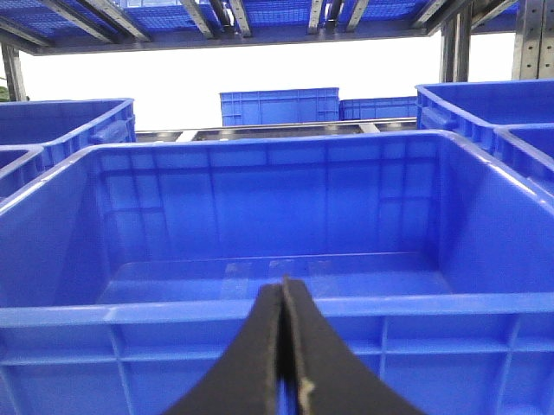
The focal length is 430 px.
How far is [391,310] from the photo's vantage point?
0.684 feet

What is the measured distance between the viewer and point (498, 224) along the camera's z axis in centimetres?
37.2

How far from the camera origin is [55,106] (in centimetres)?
81.7

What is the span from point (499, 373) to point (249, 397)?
0.22 metres

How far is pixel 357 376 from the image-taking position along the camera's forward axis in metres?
0.07

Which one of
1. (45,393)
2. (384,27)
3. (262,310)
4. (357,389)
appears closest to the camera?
(357,389)

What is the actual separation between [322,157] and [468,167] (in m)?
0.16

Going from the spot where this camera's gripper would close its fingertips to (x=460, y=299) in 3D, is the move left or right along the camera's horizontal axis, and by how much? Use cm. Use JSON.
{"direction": "right", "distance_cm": 8.9}

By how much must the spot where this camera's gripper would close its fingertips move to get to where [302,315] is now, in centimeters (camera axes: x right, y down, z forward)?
(0.3, -0.6, -2.4)

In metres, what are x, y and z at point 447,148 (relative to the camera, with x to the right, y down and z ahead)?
(0.194, -0.055, 0.479)

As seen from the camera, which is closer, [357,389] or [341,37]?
[357,389]

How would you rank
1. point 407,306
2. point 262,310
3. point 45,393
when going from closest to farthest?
point 262,310 → point 407,306 → point 45,393

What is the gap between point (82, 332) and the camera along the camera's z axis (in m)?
0.22

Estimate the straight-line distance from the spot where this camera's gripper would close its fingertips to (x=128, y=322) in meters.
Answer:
0.12

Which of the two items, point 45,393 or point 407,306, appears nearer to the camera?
point 407,306

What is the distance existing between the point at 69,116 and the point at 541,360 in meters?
0.84

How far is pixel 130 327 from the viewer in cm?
21.7

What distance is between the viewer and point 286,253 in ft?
1.82

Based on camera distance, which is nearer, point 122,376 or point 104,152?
point 122,376

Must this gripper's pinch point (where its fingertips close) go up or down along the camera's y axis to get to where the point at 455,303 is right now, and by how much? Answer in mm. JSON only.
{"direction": "down", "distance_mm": 20}

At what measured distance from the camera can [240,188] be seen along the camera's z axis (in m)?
0.52

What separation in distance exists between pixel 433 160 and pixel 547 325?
31.2 cm

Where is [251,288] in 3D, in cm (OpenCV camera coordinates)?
(-2.7, 10.7, 50.4)

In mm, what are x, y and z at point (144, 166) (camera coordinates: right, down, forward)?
(-155, -37, 511)

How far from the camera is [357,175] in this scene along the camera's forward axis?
514mm

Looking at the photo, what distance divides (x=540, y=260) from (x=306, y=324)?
292 mm

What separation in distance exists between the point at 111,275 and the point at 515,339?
1.477ft
